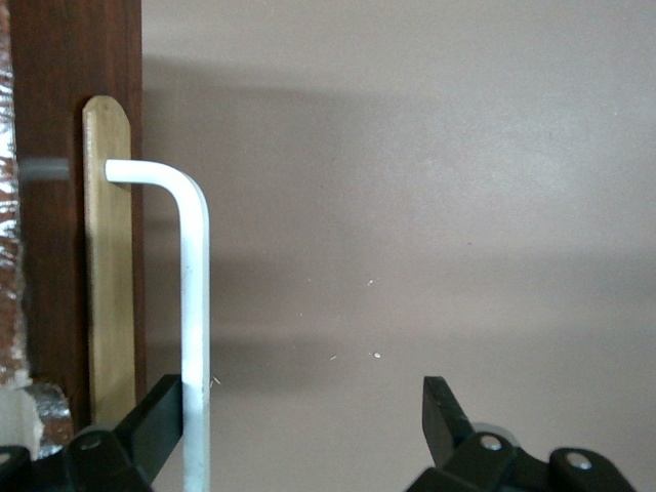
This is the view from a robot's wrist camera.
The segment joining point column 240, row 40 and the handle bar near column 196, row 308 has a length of 8.4 inches.
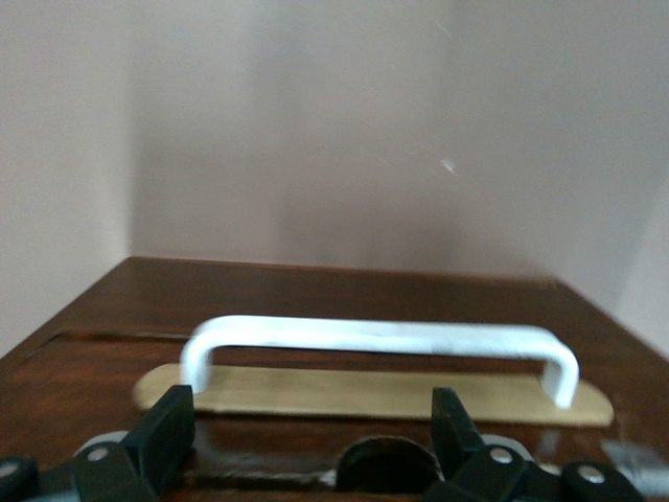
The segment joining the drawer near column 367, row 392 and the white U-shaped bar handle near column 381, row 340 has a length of 1.3 inches.
